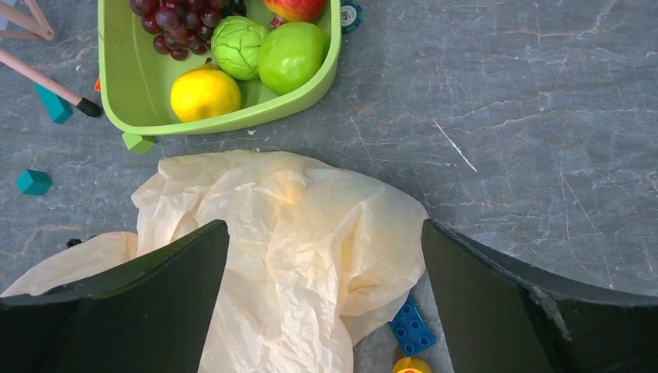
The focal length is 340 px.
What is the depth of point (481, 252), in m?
0.10
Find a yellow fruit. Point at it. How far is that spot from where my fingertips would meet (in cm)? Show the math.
Where the fingertips would meet: pixel (324, 226), depth ≈ 14.9 cm
Yellow fruit: pixel (204, 97), depth ≈ 35.5 cm
Ahead = object depth − fingertip depth = 35.5 − 14.9 = 20.6 cm
Right of the fingertips ≈ -13.0 cm
Down from the fingertips ≈ -11.3 cm
Distance = √(ahead² + right² + down²) = √(20.6² + (-13.0)² + (-11.3)²) = 26.9 cm
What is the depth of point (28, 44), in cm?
52.9
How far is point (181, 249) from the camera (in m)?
0.10
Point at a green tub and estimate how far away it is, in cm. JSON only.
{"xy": [140, 73], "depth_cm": 41.6}
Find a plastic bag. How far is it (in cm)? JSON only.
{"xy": [325, 264], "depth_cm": 23.6}
